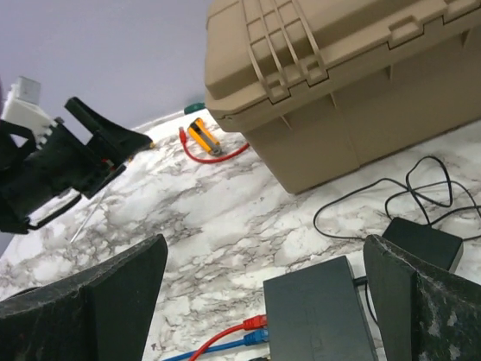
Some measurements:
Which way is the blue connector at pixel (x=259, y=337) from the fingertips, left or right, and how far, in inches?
I'd say 0.5 in to the left.
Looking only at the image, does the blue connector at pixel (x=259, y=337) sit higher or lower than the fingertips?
In the image, the blue connector at pixel (x=259, y=337) appears lower than the fingertips.
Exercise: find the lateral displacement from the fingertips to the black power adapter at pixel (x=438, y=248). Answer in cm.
16.2 cm to the right.
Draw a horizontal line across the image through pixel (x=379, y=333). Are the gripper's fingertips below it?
No.
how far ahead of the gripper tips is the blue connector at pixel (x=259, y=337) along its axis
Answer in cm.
Still 3.9 cm.
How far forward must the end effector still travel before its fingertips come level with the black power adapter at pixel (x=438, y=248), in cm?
Close to 9.1 cm.
